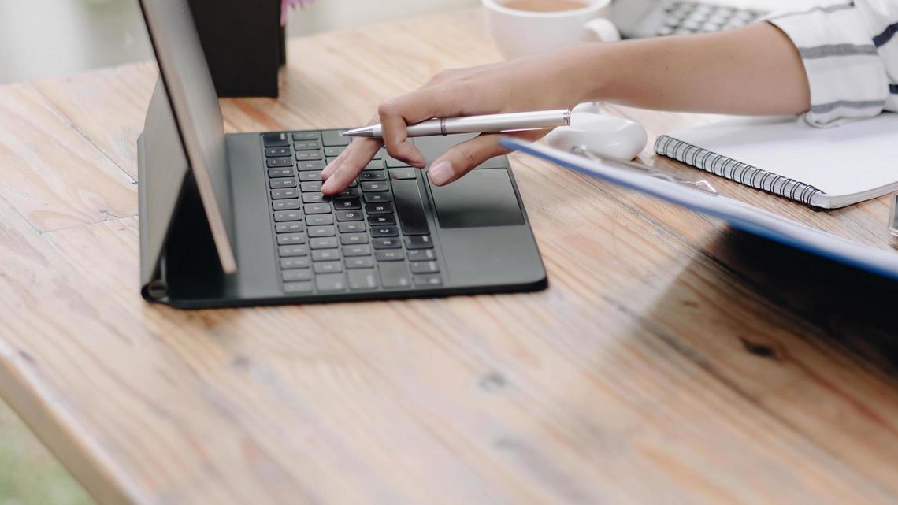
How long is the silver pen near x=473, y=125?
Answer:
5.1 inches
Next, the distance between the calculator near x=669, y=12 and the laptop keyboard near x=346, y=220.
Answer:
15.7 inches
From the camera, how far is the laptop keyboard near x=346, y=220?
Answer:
40.2 inches
